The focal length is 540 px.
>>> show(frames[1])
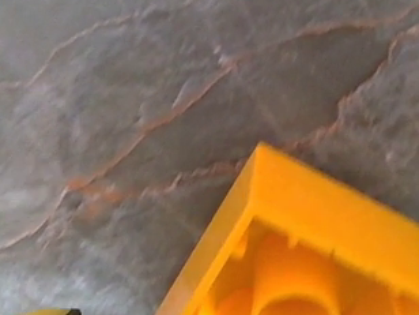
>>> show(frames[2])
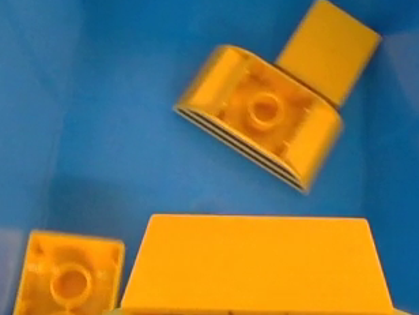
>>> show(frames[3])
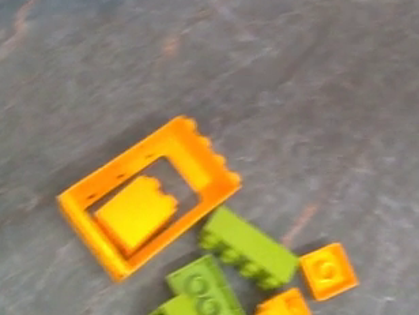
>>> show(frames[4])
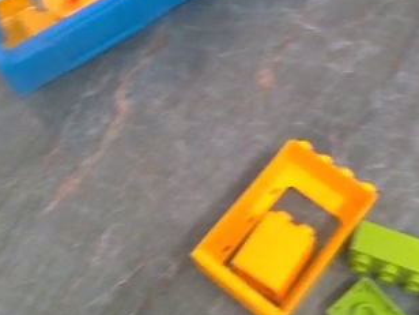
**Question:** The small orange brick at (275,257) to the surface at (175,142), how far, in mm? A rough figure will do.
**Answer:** ~127 mm

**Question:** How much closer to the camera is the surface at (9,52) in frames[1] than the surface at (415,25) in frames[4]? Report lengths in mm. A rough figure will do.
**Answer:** 319 mm

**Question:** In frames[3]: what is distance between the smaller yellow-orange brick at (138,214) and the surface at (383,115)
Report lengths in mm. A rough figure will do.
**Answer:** ~230 mm

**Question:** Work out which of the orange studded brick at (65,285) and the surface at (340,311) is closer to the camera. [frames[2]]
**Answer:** the surface at (340,311)

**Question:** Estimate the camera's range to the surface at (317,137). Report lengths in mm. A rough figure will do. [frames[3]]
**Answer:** ~424 mm

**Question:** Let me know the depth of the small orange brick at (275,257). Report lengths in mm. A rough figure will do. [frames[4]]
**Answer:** ~308 mm

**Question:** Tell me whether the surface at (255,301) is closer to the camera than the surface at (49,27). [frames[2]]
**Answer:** yep

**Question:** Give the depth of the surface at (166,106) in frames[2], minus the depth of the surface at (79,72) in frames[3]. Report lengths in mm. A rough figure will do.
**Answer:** -180 mm

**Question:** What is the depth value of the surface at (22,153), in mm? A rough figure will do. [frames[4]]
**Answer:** ~412 mm

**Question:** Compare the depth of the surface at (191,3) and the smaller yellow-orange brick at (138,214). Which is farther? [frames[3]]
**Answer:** the surface at (191,3)

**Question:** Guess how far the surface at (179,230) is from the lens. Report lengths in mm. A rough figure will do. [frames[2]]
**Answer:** ~79 mm

